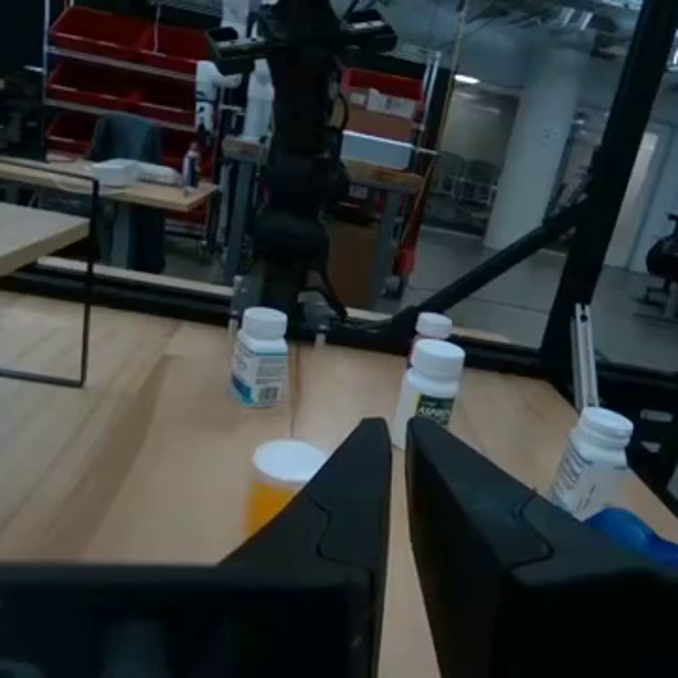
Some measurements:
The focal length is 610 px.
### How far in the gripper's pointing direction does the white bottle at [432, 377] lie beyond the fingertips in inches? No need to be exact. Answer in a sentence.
Along where the gripper points, the separation between its tips and the white bottle at [432, 377] is 15 inches.

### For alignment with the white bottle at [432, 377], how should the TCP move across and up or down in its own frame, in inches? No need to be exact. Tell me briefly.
Move the gripper 2 inches right and 6 inches down.

